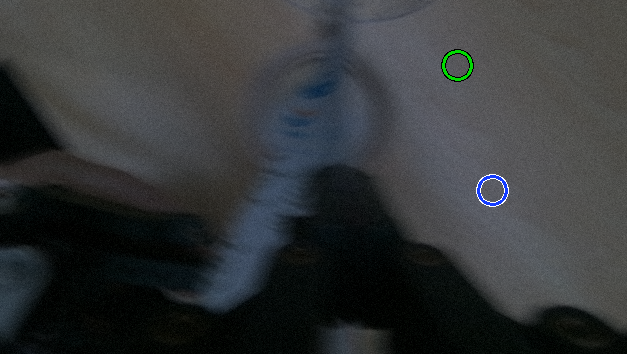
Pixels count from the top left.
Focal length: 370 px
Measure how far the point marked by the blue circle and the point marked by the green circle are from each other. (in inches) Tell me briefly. Roughly 3.9 inches.
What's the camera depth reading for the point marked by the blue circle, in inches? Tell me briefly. About 11.2 inches from the camera.
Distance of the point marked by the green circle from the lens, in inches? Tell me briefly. Depth: 11.4 inches.
